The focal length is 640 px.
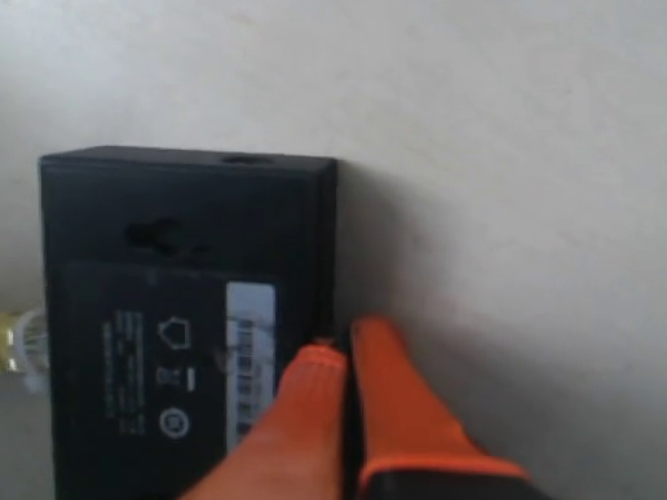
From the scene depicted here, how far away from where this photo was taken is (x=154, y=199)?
11.0 cm

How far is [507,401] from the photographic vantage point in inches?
5.41

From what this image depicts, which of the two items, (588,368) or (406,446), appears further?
(588,368)

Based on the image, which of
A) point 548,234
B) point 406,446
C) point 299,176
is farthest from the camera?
point 548,234

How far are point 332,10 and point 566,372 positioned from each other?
0.289 ft

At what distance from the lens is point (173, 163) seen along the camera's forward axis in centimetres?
11.1

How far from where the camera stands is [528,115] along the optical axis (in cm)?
12.3

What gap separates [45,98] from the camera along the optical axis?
14.5 centimetres

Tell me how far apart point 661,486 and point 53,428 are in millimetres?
121

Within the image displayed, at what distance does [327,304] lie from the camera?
128 millimetres

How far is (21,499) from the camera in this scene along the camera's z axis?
17.1 centimetres

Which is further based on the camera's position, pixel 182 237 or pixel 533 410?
pixel 533 410

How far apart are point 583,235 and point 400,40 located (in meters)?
0.053

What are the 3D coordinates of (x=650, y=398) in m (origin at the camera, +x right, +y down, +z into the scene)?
(0.064, 0.030, 0.130)

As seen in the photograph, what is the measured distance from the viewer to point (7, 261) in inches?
6.21

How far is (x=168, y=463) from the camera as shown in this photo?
0.123m

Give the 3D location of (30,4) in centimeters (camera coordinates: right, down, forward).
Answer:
(-6.8, -5.5, 14.1)

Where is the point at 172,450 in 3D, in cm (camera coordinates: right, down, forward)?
(-3.0, 3.7, 12.2)

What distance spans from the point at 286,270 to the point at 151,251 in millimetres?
24

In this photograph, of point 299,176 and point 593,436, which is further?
point 593,436

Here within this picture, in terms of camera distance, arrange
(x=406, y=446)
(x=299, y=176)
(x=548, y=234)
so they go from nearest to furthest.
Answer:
(x=406, y=446) → (x=299, y=176) → (x=548, y=234)

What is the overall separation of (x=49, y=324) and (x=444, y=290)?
0.077 meters
